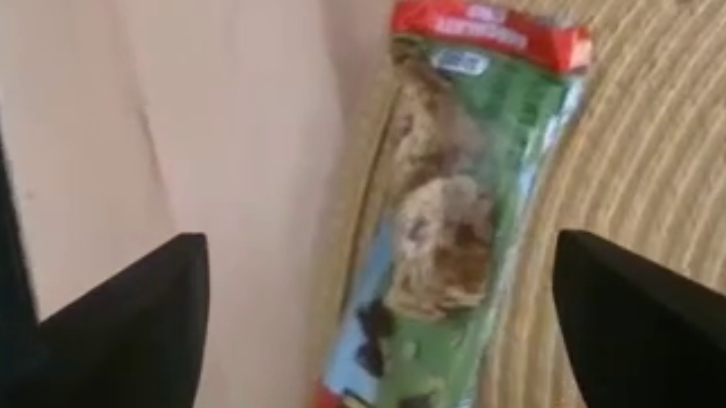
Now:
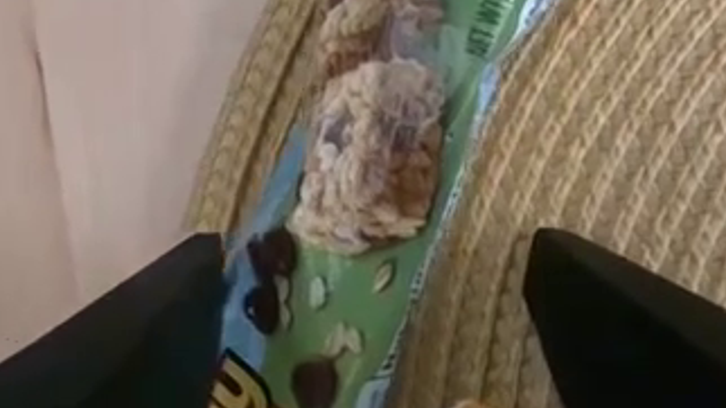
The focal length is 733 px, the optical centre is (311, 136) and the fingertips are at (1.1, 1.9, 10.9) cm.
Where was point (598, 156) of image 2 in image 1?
[621, 217]
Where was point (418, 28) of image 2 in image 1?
[469, 151]
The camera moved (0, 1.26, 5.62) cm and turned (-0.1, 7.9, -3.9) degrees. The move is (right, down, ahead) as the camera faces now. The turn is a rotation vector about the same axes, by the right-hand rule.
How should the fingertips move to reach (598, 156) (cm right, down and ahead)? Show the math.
In image 1: (621, 217)
Lens distortion: small
Without the rotation = (621, 217) rotated by (0.1, -7.9, 3.9) degrees = (502, 229)
Disparity in x = 502 - 598 = -96 px
Pixels from centre = 502 - 311 = 191 px
Depth = (focal length * move right - pixels from centre * move ahead) / disparity = (733 * 0 - 191 * 5.62) / (-96) = (0 - 1073.42) / (-96) = -1073.42 / (-96) = 11.2 cm
Right of the camera = (x - centre x) * depth / focal length = (598 - 311) * 11.2 / 733 = 4.4 cm
Down from the camera = (y - centre y) * depth / focal length = (156 - 136) * 11.2 / 733 = 0.3 cm
Offset = (right, down, depth) - fingertips = (4.4, 0.3, 11.2) - (1.1, 1.9, 10.9) = (3.3, -1.6, 0.3) cm
Would closing now pinch that exact spot? maybe
